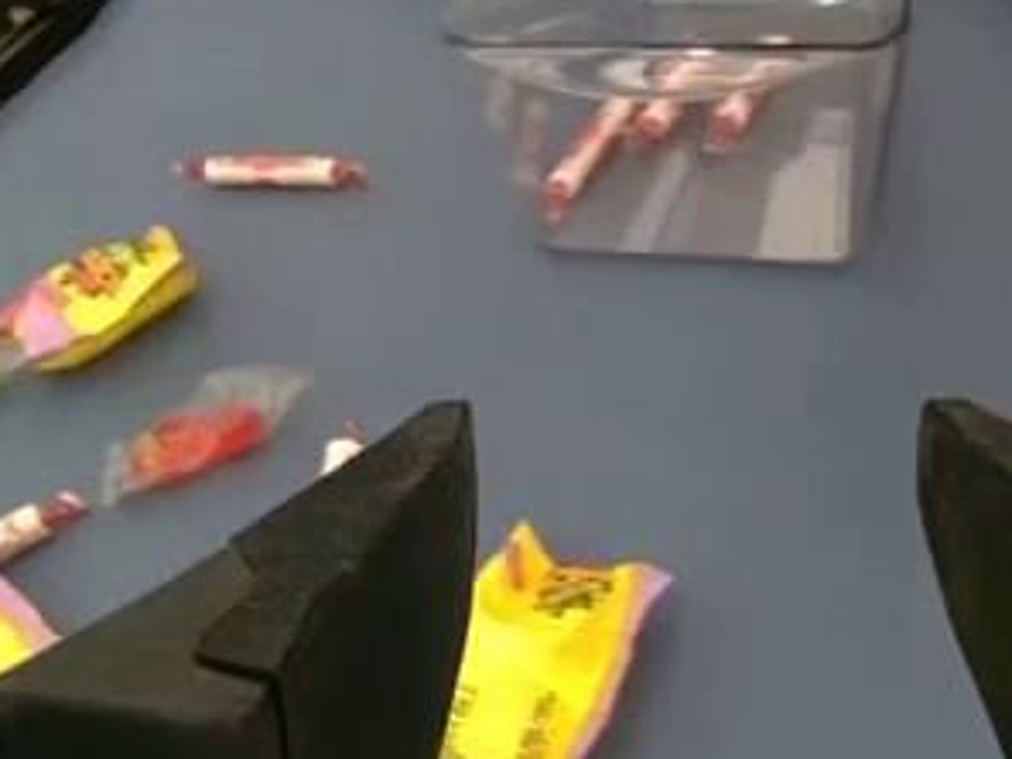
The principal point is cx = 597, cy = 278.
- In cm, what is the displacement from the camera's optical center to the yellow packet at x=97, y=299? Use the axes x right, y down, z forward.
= (-19.4, 0.8, 42.8)
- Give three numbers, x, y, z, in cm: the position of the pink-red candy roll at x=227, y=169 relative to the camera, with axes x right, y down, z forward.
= (-16.8, -4.9, 50.2)
